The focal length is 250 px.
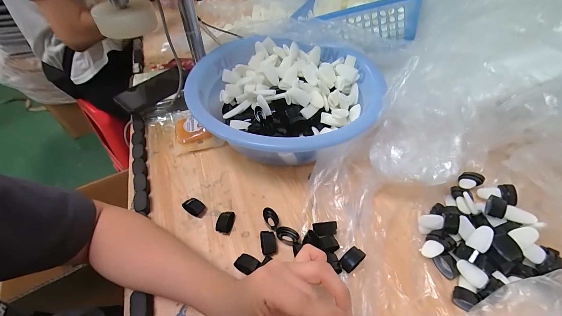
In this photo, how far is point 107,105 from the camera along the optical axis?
2.804 ft

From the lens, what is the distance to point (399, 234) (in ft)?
1.213

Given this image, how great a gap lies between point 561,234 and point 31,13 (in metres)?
1.133

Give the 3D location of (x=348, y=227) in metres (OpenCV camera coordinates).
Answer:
(0.099, 0.101, 0.367)

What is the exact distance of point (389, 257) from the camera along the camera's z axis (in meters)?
0.351

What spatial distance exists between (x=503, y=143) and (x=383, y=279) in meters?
0.321

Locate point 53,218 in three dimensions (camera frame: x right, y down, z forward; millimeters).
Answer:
(-229, 61, 255)

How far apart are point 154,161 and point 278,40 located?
366 mm

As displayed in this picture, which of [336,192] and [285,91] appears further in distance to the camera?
[285,91]

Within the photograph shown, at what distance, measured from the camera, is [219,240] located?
0.371m

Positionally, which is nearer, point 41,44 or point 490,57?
point 490,57

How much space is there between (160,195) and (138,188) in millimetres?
36

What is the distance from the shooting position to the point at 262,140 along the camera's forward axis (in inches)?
13.82

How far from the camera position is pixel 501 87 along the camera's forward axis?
1.421ft

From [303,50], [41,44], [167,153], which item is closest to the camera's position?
[167,153]

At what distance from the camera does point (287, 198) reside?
1.361ft

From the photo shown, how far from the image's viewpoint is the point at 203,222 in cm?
38.9

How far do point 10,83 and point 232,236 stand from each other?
61.10 inches

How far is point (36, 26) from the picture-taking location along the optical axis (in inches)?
26.34

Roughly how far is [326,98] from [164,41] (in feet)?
1.948

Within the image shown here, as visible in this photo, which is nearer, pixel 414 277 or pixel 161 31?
pixel 414 277

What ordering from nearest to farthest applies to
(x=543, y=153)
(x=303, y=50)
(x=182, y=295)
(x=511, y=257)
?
1. (x=182, y=295)
2. (x=511, y=257)
3. (x=543, y=153)
4. (x=303, y=50)

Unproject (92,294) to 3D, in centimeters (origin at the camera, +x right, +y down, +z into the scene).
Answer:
(-33.0, 23.9, 44.4)
